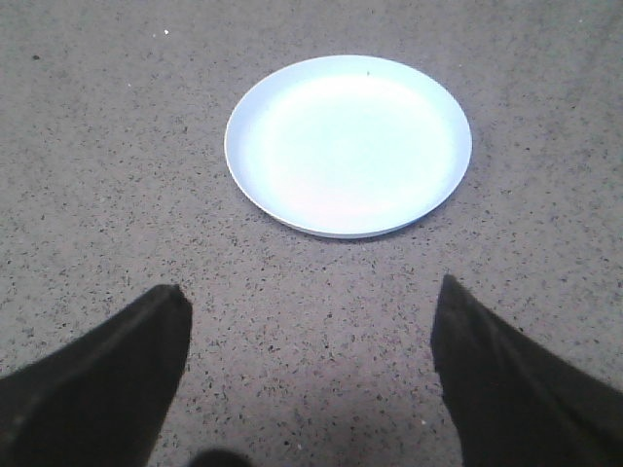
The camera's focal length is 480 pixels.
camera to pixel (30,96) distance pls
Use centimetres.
around 43.1 cm
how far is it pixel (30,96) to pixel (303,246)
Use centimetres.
around 29.5 cm
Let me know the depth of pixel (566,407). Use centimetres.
around 6.9 cm
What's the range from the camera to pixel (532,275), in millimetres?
around 306 mm
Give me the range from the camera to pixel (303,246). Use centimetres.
around 32.8 cm
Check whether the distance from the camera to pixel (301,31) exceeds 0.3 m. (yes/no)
yes
